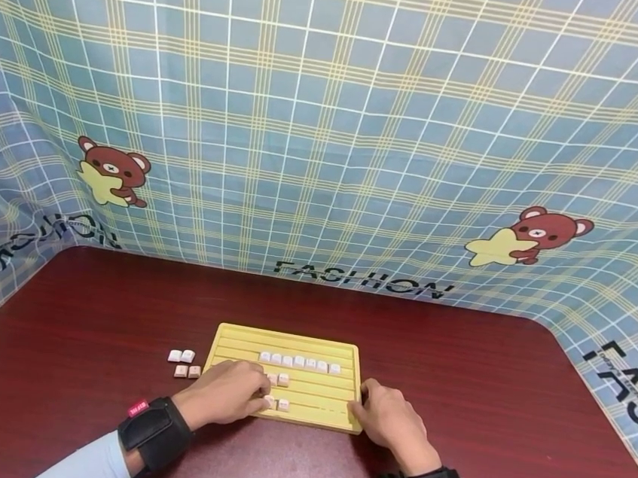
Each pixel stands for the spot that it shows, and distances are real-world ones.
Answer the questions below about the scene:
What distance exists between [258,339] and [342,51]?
46.4 centimetres

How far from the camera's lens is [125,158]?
0.46 m

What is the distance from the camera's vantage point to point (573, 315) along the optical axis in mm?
738

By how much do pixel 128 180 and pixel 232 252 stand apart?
0.742ft

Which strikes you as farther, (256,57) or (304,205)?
(304,205)

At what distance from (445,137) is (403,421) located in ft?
1.23

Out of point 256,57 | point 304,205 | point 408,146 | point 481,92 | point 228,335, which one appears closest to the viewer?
point 256,57

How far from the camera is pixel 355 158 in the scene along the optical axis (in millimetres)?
455

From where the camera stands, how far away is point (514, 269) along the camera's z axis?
648 millimetres

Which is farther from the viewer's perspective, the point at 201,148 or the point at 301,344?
the point at 301,344

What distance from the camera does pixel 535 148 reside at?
17.77 inches

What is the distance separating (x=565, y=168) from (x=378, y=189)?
22.3 centimetres

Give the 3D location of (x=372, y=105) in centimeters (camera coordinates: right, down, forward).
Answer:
(5.8, -16.5, 40.6)

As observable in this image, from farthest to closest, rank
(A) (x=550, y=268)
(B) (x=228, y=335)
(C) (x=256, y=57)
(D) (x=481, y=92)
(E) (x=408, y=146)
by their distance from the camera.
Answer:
(A) (x=550, y=268) > (B) (x=228, y=335) > (E) (x=408, y=146) > (D) (x=481, y=92) > (C) (x=256, y=57)

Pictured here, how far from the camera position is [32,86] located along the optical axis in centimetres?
41.3

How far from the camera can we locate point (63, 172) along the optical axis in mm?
532

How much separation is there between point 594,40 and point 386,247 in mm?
349

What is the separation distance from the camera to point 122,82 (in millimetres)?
375

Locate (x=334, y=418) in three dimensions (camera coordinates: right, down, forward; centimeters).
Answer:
(1.9, 28.0, 50.9)

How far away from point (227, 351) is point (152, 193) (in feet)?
0.98

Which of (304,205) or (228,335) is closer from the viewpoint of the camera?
(304,205)

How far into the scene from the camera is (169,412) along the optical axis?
1.169 ft

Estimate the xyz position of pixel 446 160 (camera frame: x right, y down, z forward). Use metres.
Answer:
(0.155, -0.108, 0.463)
